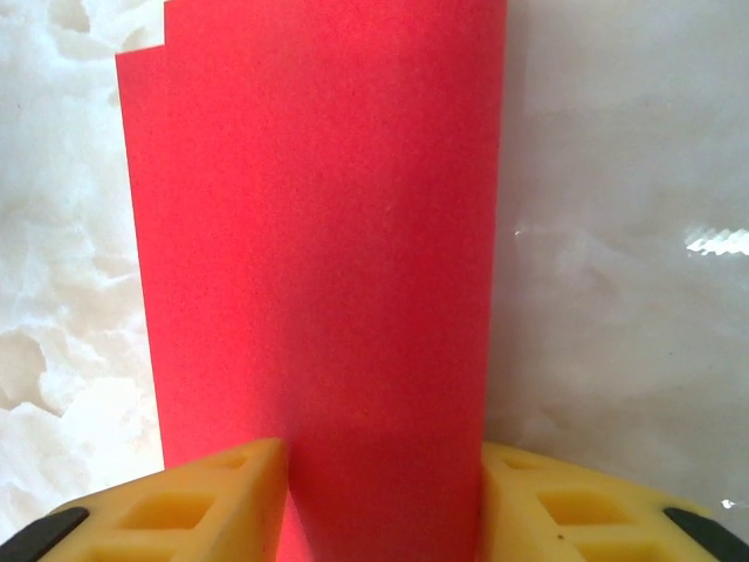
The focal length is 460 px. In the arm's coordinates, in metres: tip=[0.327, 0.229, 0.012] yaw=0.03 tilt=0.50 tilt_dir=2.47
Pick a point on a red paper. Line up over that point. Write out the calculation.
Red paper: pixel (313, 141)
Where the gripper would land: (378, 459)
Gap right in the picture ≈ -0.012 m
Gap up in the picture ≈ 0.062 m
Picture right, in the arm's axes = (cos(yaw), sin(yaw)) = (cos(0.03), sin(0.03)) = (1.000, 0.030)
Picture up, in the arm's axes = (-sin(yaw), cos(yaw)) = (-0.030, 1.000)
Move = gap right · picture right + gap up · picture up = -0.012 · (1.000, 0.030) + 0.062 · (-0.030, 1.000) = (-0.014, 0.062) m
Target = tip + move = (0.327, 0.229) + (-0.014, 0.062) = (0.313, 0.291) m
Distance to move = √((-0.014)² + 0.062²) = 0.064 m
Already lined up (within 0.02 m)? 0.064 ≥ 0.02, so no
